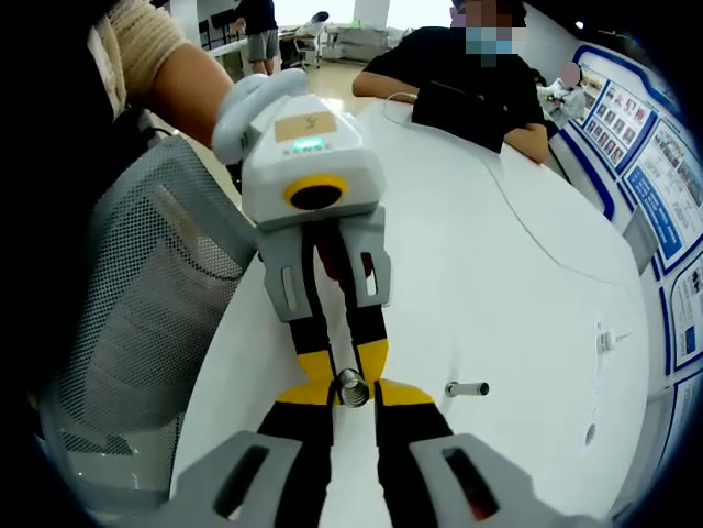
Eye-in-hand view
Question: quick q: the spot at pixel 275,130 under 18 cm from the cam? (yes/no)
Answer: yes

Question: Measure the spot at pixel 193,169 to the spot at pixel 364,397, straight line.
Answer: 231 mm

